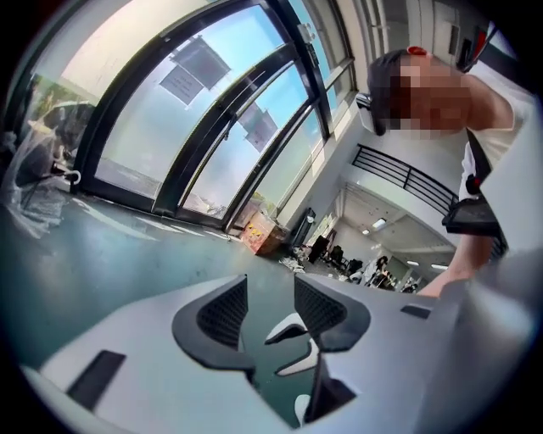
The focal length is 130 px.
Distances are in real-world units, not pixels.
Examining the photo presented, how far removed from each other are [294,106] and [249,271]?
2.046 m

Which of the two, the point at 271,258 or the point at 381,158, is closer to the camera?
the point at 271,258

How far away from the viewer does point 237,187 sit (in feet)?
4.912

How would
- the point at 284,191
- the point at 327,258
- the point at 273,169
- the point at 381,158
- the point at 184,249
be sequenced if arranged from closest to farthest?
1. the point at 184,249
2. the point at 273,169
3. the point at 284,191
4. the point at 381,158
5. the point at 327,258

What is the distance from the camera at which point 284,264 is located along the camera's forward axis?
1.908 m

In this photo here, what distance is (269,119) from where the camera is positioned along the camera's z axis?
1.252 meters

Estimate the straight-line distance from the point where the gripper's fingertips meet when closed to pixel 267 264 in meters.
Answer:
1.577

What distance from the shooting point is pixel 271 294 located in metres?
1.027

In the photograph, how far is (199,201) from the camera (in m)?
1.242

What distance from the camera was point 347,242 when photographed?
5.864 metres

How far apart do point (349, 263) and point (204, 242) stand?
6.638m

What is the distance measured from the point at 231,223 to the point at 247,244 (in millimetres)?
367

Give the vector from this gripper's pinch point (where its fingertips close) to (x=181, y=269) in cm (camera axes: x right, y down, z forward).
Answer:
(-58.2, 28.9, 58.4)

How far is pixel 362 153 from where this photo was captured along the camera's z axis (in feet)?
9.670

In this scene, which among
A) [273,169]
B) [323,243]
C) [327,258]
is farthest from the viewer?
[327,258]

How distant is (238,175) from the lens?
1.410 m

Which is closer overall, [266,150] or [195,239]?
[195,239]

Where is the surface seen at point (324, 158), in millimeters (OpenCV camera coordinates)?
(1013, -1092, 2177)

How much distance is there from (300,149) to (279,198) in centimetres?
91.4

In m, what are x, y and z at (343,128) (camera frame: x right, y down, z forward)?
(1.478, -1.790, 2.100)

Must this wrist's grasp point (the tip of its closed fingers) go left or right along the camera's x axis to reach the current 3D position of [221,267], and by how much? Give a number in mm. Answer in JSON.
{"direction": "left", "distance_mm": 418}

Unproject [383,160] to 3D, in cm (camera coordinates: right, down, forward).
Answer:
(305.5, -151.3, 265.5)

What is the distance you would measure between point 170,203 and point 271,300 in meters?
1.230

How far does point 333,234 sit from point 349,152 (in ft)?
14.889

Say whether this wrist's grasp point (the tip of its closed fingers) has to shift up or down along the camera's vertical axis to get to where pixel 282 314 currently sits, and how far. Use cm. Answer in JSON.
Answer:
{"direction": "down", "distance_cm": 70.6}

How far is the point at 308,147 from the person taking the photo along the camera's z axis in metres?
2.038

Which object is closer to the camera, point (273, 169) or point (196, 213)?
point (196, 213)
